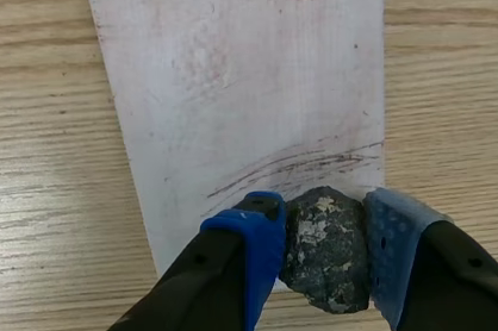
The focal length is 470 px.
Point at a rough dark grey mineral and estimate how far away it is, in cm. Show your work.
Location: (325, 257)
Edge pixels: (286, 250), (366, 250)
Size in pixels = 366 − 286 = 80 px
Actual size ≈ 2.2 cm
Depth = focal length × actual size / size in pixels = 470 × 2.2 / 80 = 12.9 cm
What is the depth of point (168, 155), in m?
0.108
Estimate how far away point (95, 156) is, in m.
0.120
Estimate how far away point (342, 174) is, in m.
0.113
